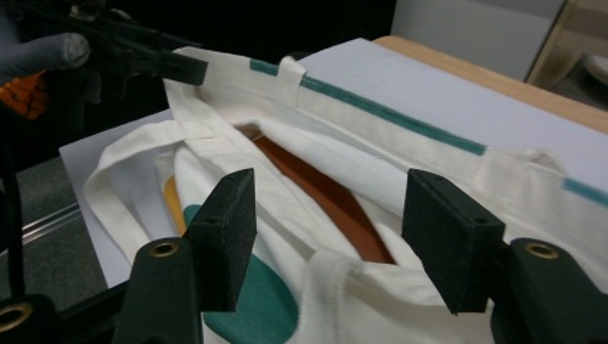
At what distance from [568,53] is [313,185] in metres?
1.70

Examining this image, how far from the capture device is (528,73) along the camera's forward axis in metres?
1.25

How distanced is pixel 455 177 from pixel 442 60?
376 mm

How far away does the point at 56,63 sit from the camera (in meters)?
0.23

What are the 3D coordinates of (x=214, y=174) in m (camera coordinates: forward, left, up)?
(0.267, 0.076, -0.001)

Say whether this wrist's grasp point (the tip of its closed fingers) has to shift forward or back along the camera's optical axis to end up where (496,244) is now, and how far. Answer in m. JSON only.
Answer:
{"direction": "back", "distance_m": 0.044}

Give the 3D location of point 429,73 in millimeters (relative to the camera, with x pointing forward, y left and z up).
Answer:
(465, -190, 149)

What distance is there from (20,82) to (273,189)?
0.22m

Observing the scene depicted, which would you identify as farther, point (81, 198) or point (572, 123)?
point (572, 123)

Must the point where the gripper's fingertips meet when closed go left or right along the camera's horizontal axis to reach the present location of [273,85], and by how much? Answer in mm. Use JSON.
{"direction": "left", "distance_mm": 35}

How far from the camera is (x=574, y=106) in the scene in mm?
418

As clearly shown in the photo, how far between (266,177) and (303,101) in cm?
7.5

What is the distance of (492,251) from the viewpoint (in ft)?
0.23

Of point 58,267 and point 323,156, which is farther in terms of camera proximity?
point 58,267

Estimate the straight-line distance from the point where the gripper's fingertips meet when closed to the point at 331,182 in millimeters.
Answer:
144

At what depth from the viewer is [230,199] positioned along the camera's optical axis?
0.263 ft

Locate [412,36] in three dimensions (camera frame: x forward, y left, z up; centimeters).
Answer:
(152.0, -53.8, 67.0)

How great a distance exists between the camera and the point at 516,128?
0.36 meters

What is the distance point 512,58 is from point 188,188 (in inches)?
57.35

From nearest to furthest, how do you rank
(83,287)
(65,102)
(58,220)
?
(65,102) → (83,287) → (58,220)

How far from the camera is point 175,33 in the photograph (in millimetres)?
956

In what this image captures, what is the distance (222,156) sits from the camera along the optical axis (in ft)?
0.89

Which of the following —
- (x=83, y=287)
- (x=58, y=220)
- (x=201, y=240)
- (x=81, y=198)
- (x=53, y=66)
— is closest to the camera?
(x=201, y=240)

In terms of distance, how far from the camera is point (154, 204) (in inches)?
11.93

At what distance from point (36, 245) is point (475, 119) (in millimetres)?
1357

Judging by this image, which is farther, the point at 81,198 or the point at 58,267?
the point at 58,267

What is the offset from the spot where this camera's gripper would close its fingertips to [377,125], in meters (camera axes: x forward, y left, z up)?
(0.134, -0.050, 0.046)
